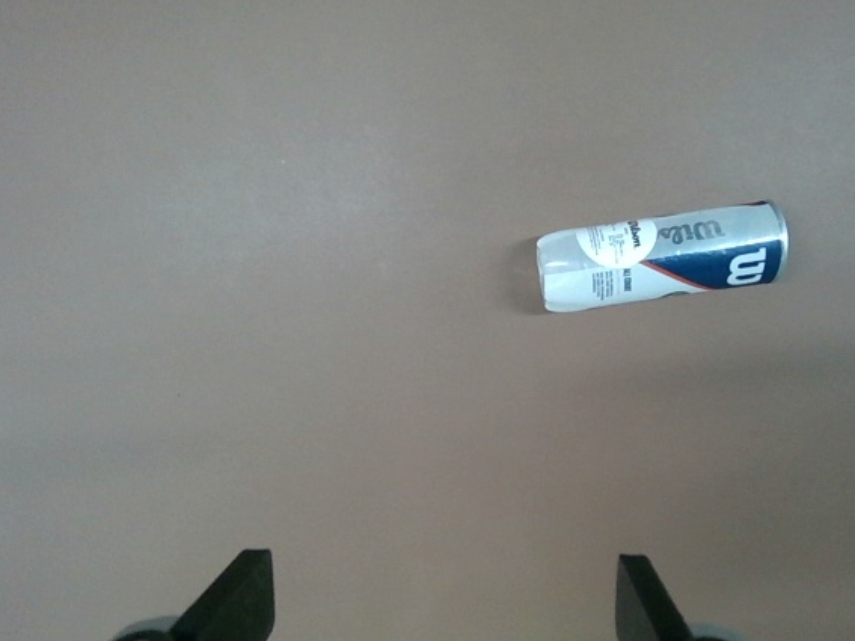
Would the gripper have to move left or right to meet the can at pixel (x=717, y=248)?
right
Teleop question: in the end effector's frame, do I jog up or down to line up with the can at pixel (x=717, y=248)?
up
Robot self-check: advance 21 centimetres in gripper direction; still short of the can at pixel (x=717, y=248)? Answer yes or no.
yes
